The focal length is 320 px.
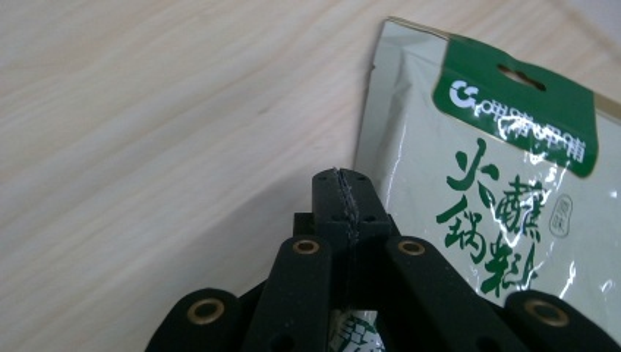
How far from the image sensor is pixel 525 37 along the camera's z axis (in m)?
0.151

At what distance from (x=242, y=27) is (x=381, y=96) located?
6.8cm

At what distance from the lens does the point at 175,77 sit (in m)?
0.130

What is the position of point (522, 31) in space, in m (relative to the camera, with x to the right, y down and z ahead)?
(0.102, -0.070, 0.152)

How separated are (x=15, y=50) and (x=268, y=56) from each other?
10.2 cm

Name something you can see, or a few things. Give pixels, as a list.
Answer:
- pouch (498, 182)

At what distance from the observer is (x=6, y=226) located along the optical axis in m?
0.109

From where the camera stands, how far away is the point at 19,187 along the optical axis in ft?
0.371

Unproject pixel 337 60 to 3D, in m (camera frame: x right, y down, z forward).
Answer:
(0.012, -0.050, 0.138)

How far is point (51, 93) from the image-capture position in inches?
4.89

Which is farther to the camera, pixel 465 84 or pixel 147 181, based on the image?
pixel 465 84

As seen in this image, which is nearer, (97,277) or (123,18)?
(97,277)

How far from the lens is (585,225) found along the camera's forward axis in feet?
0.455

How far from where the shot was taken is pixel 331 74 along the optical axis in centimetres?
13.6

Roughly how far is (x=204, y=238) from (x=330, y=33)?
102mm

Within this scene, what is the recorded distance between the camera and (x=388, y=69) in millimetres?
126

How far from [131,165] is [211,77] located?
0.154 feet
